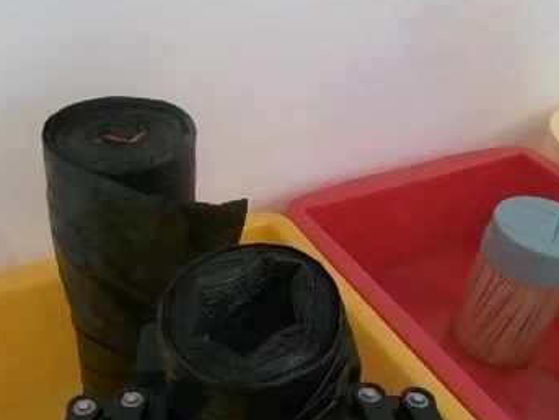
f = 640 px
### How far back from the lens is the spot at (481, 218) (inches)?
That's 17.4 in.

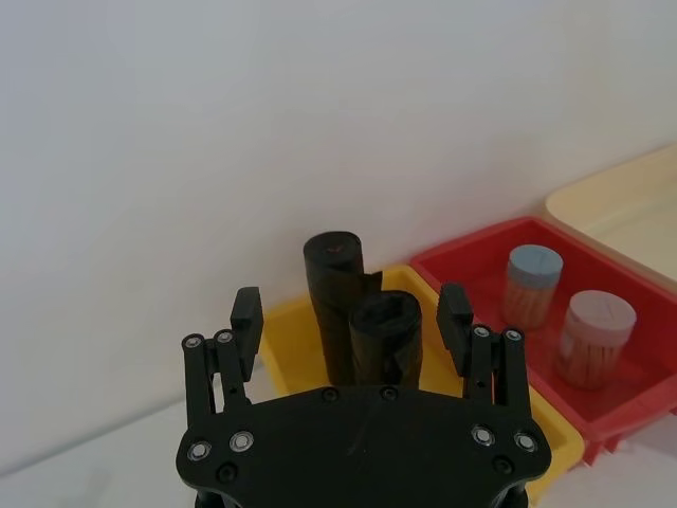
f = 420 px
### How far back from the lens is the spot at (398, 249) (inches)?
That's 18.5 in.

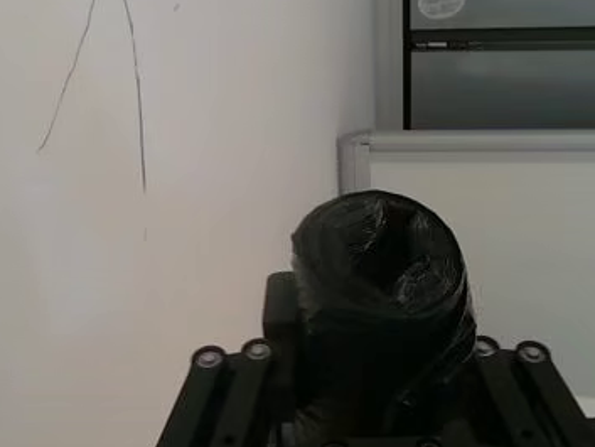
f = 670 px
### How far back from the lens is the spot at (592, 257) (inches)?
That's 31.6 in.

